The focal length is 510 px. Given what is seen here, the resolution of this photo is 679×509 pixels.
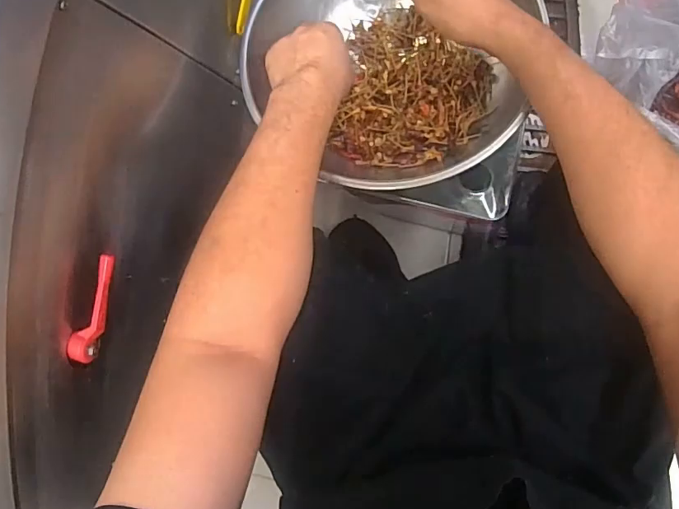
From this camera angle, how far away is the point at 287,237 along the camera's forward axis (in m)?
0.40

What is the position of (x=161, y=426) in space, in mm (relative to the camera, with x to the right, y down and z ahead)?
(-110, 107, 289)

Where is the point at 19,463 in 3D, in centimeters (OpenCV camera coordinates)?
(-24.7, 16.3, 31.3)

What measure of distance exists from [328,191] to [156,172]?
494 millimetres

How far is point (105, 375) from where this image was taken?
41.7cm

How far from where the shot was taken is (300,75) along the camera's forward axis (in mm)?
449

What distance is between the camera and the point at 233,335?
343 mm

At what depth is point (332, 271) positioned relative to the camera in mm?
512

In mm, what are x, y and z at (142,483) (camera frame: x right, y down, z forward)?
(-113, 133, 257)

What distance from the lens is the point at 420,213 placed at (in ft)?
2.91

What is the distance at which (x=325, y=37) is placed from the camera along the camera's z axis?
475 mm

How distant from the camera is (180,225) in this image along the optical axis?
503mm

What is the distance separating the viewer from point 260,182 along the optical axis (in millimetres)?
402
